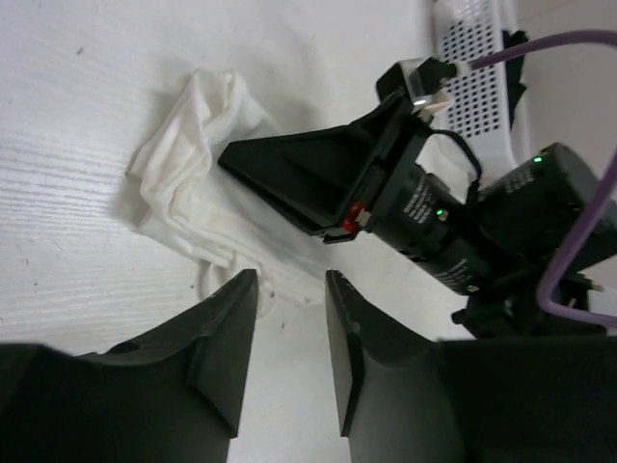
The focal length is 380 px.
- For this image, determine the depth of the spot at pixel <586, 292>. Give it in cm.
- Approximately 26.7 centimeters.
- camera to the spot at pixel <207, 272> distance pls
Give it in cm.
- Approximately 23.7 centimeters.
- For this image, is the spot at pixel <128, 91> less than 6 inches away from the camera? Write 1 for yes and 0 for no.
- 0
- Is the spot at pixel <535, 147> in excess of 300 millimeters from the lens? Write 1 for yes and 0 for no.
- 1
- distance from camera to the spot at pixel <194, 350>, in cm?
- Approximately 7.9 centimeters.
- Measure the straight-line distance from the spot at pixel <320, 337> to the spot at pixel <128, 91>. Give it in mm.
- Approximately 233 millimeters.
